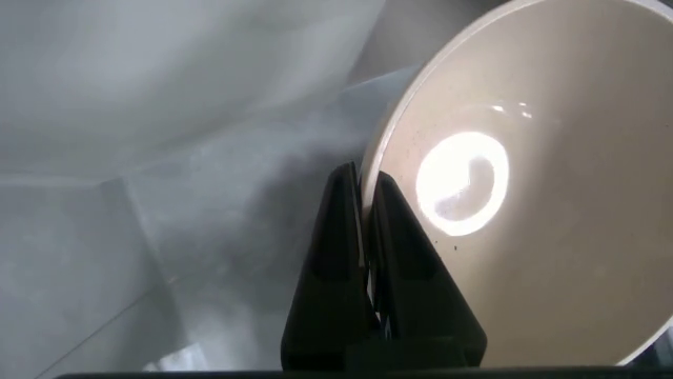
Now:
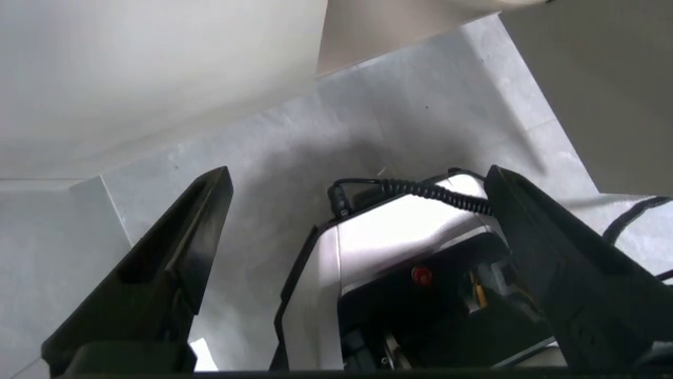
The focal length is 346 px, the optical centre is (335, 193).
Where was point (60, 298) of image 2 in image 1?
[93, 291]
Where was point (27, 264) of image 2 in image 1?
[67, 257]
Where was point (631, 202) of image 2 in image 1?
hidden
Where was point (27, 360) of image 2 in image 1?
[69, 348]
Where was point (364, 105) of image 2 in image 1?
[379, 116]
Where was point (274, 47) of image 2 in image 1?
[322, 62]
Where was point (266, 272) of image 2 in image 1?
[280, 273]
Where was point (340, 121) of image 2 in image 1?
[356, 130]
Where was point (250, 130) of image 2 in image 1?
[270, 135]
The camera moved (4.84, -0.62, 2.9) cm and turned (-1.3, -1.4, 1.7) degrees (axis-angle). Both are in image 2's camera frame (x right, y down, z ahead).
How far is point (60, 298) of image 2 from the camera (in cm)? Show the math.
Same point in image 1: (93, 291)
Lens distortion: small
Without the rotation = (93, 291) rotated by (1.3, 1.4, -1.7) degrees = (110, 288)
Disparity in x = 110 - 60 = 50 px
Pixels from centre = 110 - 335 = -225 px
Depth = (focal length * move right - pixels from centre * move ahead) / disparity = (346 * 4.84 - (-225) * 2.9) / 50 = (1674.64 - (-652.5)) / 50 = 2327.14 / 50 = 46.5 cm
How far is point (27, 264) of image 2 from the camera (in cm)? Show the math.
Same point in image 1: (67, 257)
Lens distortion: small
Without the rotation = (67, 257) rotated by (1.3, 1.4, -1.7) degrees = (83, 255)
Disparity in x = 83 - 27 = 56 px
Pixels from centre = 83 - 335 = -252 px
Depth = (focal length * move right - pixels from centre * move ahead) / disparity = (346 * 4.84 - (-252) * 2.9) / 56 = (1674.64 - (-730.8)) / 56 = 2405.44 / 56 = 43.0 cm
